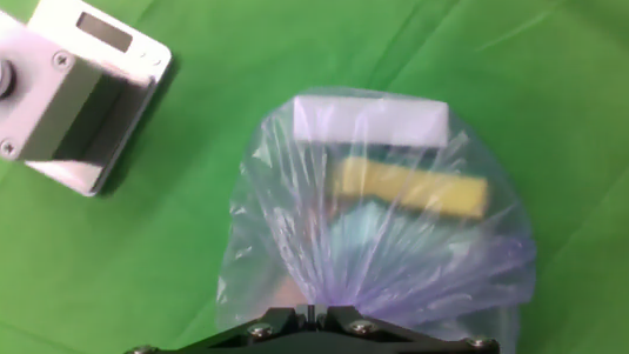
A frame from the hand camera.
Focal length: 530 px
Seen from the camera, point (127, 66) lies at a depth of 40 cm.
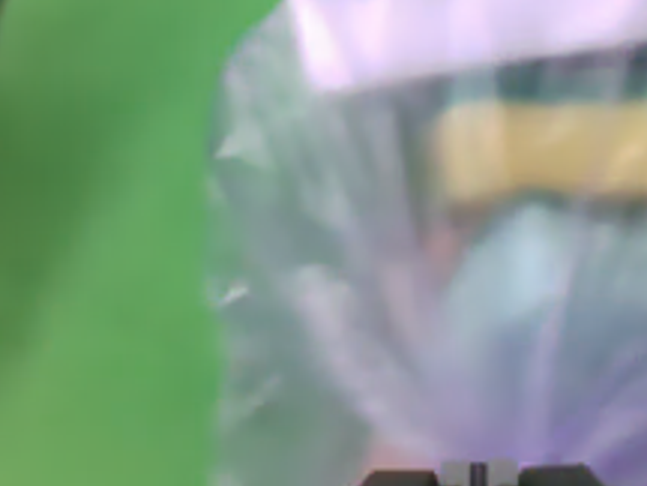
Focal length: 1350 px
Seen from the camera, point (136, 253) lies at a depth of 43 cm.
